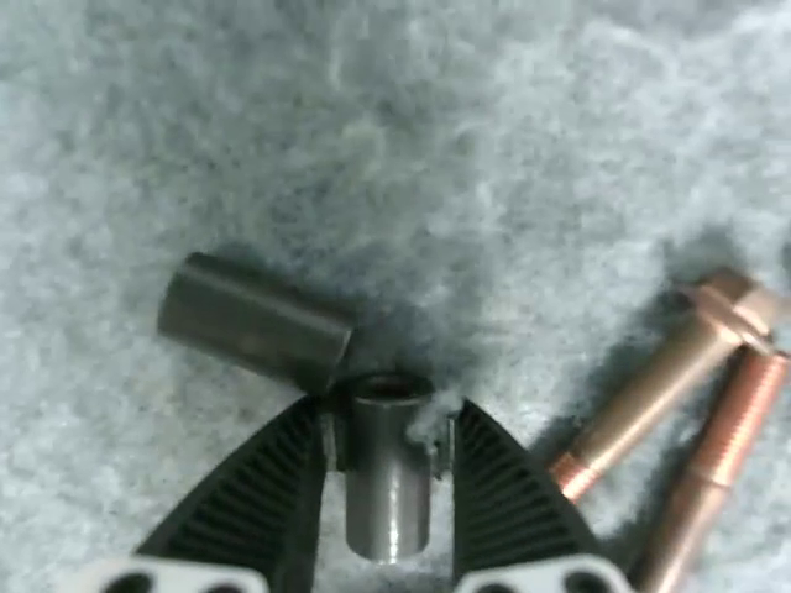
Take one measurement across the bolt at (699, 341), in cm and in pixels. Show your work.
Physical span ≈ 4.7 cm
Edge pixels: (579, 434), (768, 289)
Span in pixels = √((768 - 579)² + (434 - 289)²) = 238 px
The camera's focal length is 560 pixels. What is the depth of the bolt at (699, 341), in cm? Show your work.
Depth = focal length · physical span / span in pixels = 560 · 4.7 / 238 = 11.1 cm
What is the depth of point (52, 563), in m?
0.144
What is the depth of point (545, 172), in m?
0.112
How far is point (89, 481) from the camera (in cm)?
13.8
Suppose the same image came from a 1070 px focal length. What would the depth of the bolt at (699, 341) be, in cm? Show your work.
Depth = focal length · physical span / span in pixels = 1070 · 4.7 / 238 = 21.1 cm
